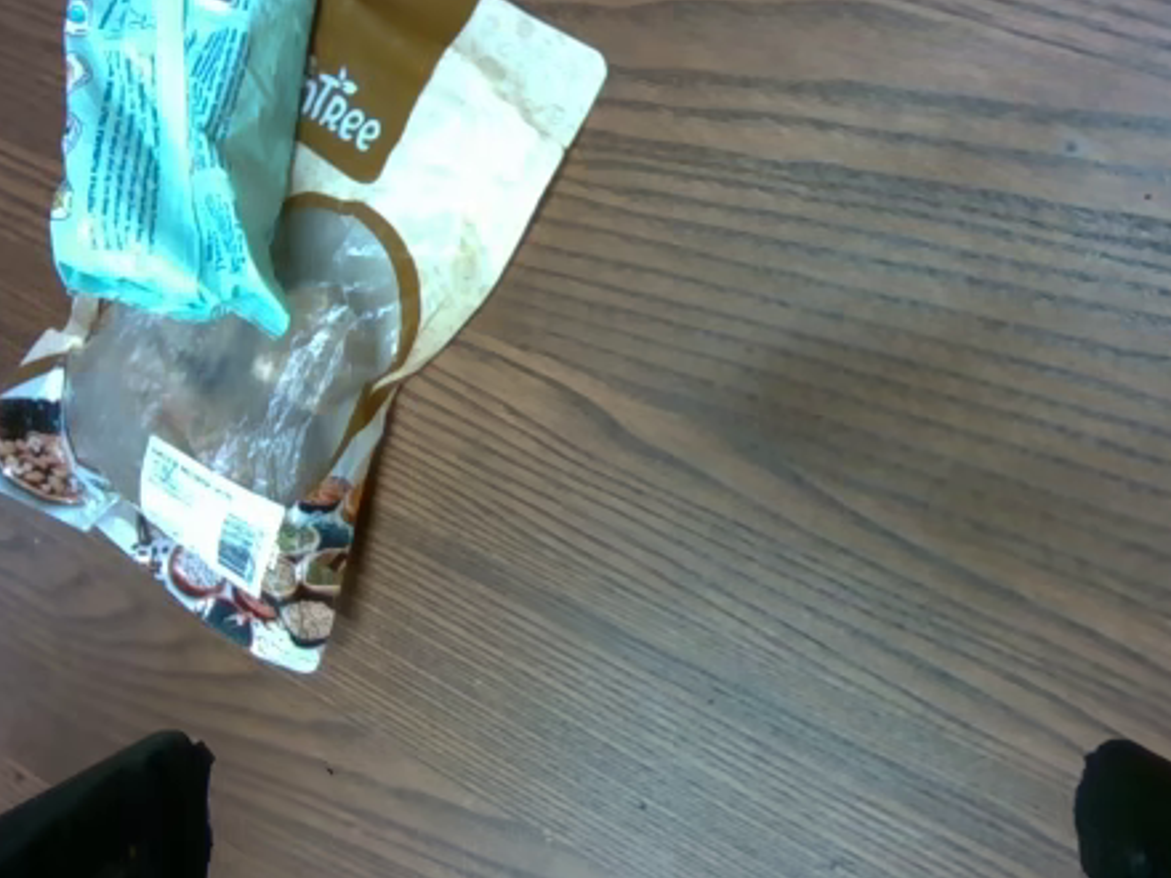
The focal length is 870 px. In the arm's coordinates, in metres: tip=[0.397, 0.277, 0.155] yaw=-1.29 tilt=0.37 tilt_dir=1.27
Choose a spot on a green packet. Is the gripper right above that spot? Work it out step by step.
Green packet: pixel (184, 57)
Going straight down, the gripper lands at: (846, 468)
Offset right in the image ≈ -0.185 m
Offset up in the image ≈ 0.113 m
Image right, in the arm's axes = (cos(yaw), sin(yaw)) = (cos(-1.29), sin(-1.29)) = (0.277, -0.961)
Image up, in the arm's axes = (-sin(yaw), cos(yaw)) = (0.961, 0.277)
Move = offset right × image right + offset up × image up = -0.185 × (0.277, -0.961) + 0.113 × (0.961, 0.277) = (0.057, 0.209) m
Goal = tip + move = (0.397, 0.277) + (0.057, 0.209) = (0.454, 0.486) m
Length of the move = √(0.057² + 0.209²) = 0.217 m
Lined up (within 0.02 m)? 0.217 ≥ 0.02, so no
